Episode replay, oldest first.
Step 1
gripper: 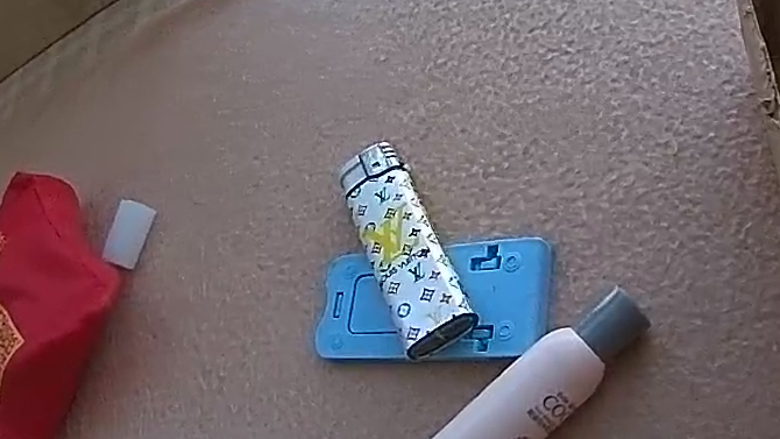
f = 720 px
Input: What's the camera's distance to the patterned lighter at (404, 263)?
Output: approx. 0.214 m
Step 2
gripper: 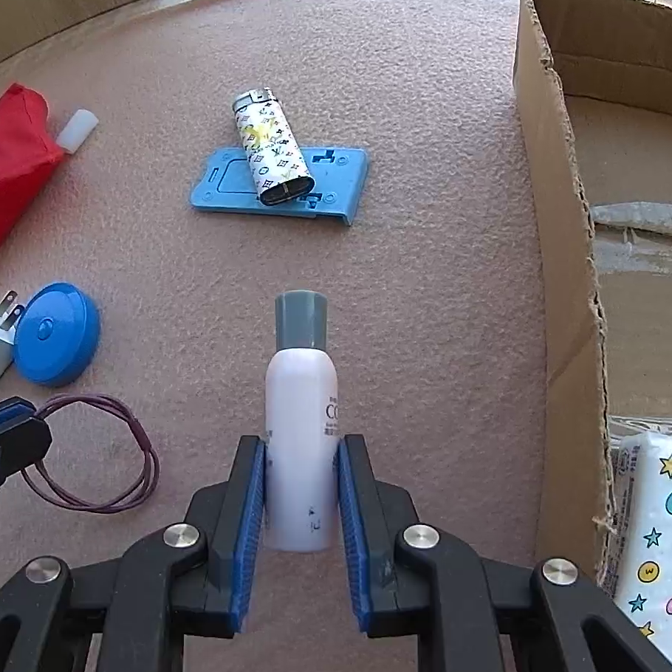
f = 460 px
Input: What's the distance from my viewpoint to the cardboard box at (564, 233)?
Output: approx. 0.116 m
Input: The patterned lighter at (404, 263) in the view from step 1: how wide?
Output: approx. 0.022 m
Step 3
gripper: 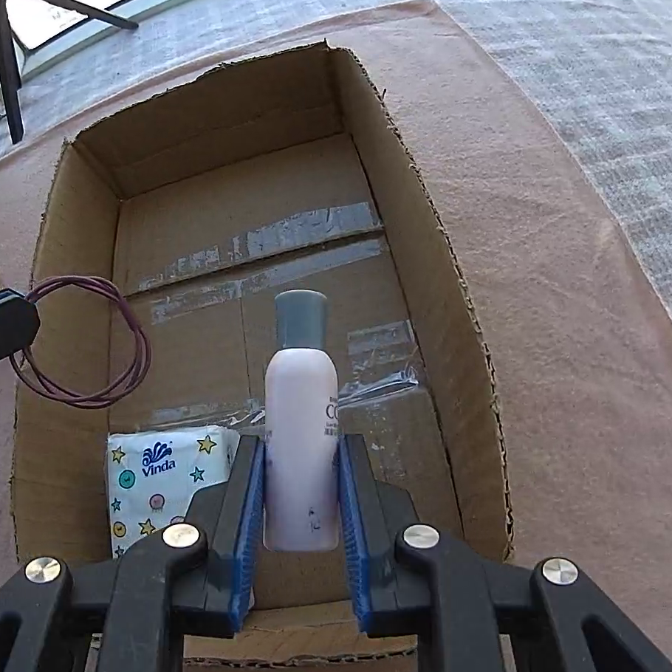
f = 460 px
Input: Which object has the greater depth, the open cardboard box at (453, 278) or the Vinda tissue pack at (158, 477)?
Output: the Vinda tissue pack
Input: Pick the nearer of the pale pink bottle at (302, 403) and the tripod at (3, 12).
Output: the pale pink bottle
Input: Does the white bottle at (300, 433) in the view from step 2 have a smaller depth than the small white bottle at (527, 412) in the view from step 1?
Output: yep
